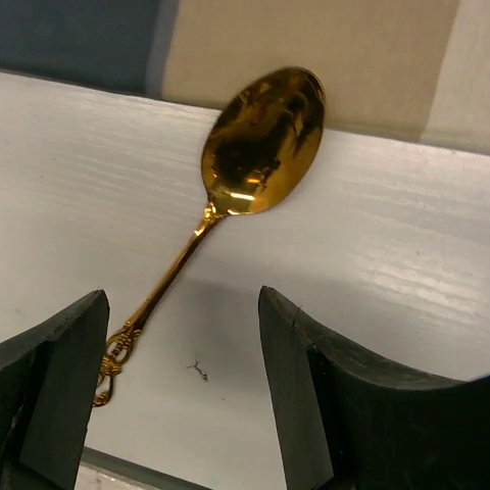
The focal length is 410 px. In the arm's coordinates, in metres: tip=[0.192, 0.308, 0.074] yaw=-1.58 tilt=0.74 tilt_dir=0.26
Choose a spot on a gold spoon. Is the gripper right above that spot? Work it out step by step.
Gold spoon: at (261, 145)
Spot straight below the gripper: (210, 271)
Error right in the picture: about 0.026 m
Error up in the picture: about 0.057 m
Picture right, in the arm's axes = (cos(yaw), sin(yaw)) = (cos(-1.58), sin(-1.58)) = (-0.009, -1.000)
Picture up, in the arm's axes = (-sin(yaw), cos(yaw)) = (1.000, -0.009)
Move = error right * picture right + error up * picture up = 0.026 * (-0.009, -1.000) + 0.057 * (1.000, -0.009) = (0.057, -0.027) m
Goal = tip + move = (0.192, 0.308) + (0.057, -0.027) = (0.249, 0.281) m
Length of the move = sqrt(0.057^2 + (-0.027)^2) = 0.063 m
Lined up (within 0.02 m)? 0.063 >= 0.02, so no
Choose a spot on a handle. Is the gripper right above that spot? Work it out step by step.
Handle: at (120, 344)
Spot straight below the gripper: (210, 271)
Error right in the picture: about -0.048 m
Error up in the picture: about -0.040 m
Picture right, in the arm's axes = (cos(yaw), sin(yaw)) = (cos(-1.58), sin(-1.58)) = (-0.009, -1.000)
Picture up, in the arm's axes = (-sin(yaw), cos(yaw)) = (1.000, -0.009)
Move = error right * picture right + error up * picture up = -0.048 * (-0.009, -1.000) + (-0.040) * (1.000, -0.009) = (-0.040, 0.048) m
Goal = tip + move = (0.192, 0.308) + (-0.040, 0.048) = (0.152, 0.356) m
Length of the move = sqrt((-0.040)^2 + 0.048^2) = 0.062 m
Lined up (within 0.02 m)? 0.062 >= 0.02, so no
